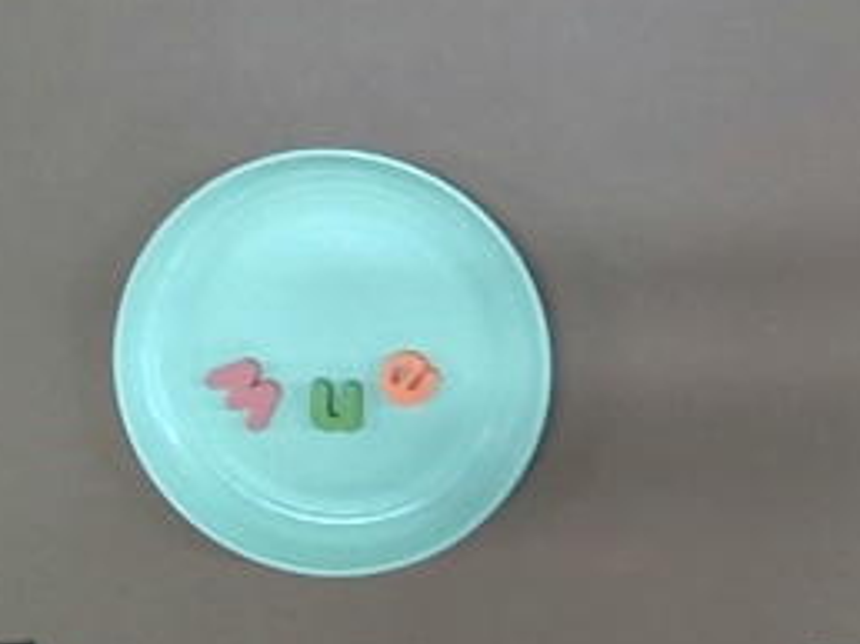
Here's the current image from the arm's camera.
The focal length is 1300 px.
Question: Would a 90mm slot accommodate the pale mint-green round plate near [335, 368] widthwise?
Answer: no

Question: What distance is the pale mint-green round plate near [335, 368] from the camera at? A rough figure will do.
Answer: 61cm

